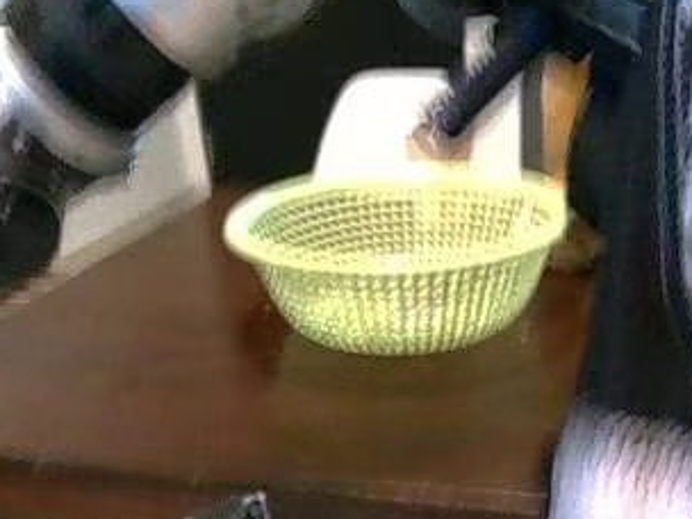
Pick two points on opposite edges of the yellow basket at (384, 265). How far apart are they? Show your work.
True size ≈ 23.6 cm
Edge pixels: (259, 269), (545, 260)
Apparent size = √((545 − 259)² + (269 − 260)²) = 286 px
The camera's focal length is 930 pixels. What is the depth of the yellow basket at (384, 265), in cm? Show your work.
Distance from the camera = focal length × true size / apparent size = 930 × 23.6 / 286 = 76.7 cm
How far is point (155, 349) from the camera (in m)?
0.804
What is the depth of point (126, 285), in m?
0.887
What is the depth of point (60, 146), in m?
0.295
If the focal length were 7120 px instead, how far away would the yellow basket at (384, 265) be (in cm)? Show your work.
Distance from the camera = focal length × true size / apparent size = 7120 × 23.6 / 286 = 587.5 cm
